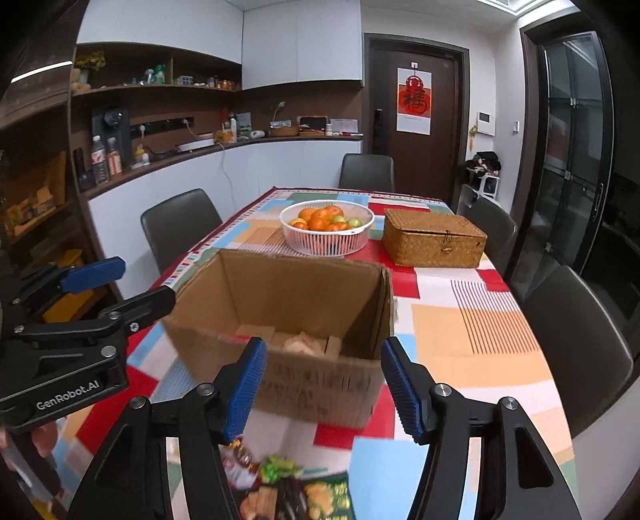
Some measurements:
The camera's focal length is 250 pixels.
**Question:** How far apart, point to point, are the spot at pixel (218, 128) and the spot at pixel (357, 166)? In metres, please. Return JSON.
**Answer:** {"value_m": 1.39}

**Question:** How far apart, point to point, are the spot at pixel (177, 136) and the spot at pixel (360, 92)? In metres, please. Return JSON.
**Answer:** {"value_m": 1.56}

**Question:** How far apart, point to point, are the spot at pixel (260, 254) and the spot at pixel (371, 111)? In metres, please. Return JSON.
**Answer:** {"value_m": 2.23}

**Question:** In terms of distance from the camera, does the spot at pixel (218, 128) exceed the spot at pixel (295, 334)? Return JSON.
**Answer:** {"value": true}

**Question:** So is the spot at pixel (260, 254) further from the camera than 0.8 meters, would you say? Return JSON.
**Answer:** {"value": false}

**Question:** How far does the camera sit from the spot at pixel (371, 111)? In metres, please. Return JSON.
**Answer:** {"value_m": 1.89}

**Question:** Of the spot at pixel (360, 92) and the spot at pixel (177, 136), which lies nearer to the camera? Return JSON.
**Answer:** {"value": "spot at pixel (177, 136)"}

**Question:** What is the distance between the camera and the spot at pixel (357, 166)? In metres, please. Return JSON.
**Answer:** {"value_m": 1.63}

